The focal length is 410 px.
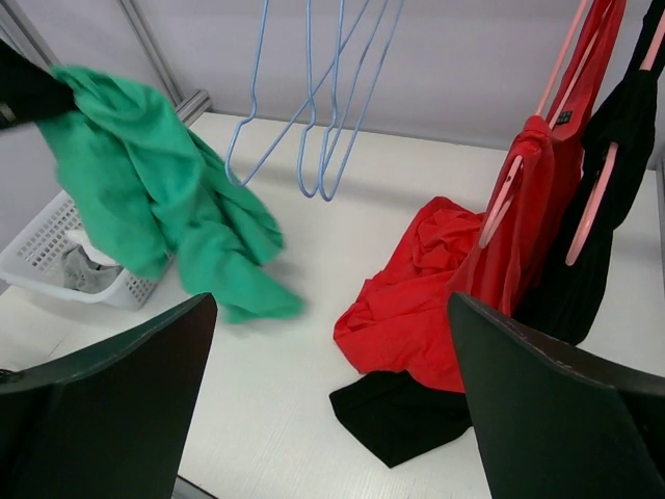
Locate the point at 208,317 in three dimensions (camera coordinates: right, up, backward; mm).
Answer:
(-44, -22, -143)

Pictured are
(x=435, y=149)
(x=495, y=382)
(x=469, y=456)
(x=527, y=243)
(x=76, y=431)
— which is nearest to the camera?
(x=76, y=431)

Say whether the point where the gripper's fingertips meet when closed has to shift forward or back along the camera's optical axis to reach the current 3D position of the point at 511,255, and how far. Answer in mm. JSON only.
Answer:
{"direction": "forward", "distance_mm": 180}

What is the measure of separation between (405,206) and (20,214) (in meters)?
0.74

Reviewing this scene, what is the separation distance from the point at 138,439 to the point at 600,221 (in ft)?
1.04

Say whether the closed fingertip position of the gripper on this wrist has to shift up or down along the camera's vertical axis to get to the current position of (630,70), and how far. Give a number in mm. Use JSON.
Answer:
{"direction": "up", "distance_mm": 128}

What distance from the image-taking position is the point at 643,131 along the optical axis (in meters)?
0.24

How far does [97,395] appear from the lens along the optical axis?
7.8cm

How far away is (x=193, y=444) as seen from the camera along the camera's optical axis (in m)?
0.52

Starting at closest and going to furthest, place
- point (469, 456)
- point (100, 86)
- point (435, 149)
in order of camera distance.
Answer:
1. point (100, 86)
2. point (469, 456)
3. point (435, 149)

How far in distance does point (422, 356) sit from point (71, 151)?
17.77 inches

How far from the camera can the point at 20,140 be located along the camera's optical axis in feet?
2.48

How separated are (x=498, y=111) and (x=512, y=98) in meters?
0.04

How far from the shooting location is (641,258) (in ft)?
1.90

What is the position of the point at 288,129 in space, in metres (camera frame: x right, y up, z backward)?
(-0.104, 0.286, -0.925)

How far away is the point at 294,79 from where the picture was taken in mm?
880

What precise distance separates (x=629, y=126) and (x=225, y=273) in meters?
0.44

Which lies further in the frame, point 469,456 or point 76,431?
point 469,456

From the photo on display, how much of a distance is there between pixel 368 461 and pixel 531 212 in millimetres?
342

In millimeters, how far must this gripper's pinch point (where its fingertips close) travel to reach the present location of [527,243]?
246

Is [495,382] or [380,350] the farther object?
[380,350]

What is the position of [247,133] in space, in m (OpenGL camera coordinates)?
(-0.201, 0.283, -0.945)

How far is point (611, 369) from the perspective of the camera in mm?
79

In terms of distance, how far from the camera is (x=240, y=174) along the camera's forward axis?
855 mm

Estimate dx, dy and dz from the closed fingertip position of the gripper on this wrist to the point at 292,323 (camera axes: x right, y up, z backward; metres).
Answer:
(-0.060, -0.086, -0.460)

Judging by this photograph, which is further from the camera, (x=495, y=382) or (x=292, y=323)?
(x=292, y=323)

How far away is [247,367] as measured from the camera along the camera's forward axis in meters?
0.58
